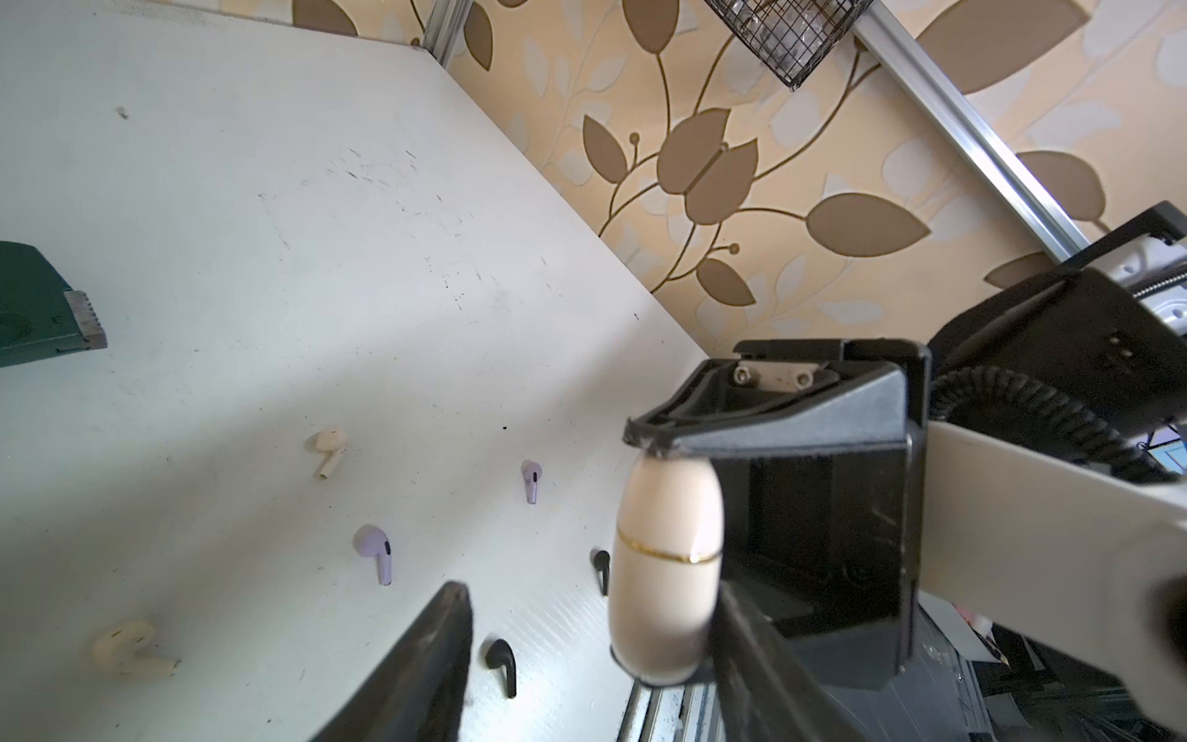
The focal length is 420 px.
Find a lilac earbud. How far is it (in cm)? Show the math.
Location: (373, 545)
Edges: (360, 528), (391, 569)
Apparent size = √((391 - 360)² + (569 - 528)²) = 51 px
Physical size ≈ 3.1 cm
Depth = focal length · physical size / apparent size = 420 · 3.1 / 51 = 25.5 cm
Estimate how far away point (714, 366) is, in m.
0.154
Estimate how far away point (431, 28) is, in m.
0.669
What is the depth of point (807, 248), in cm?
62.2
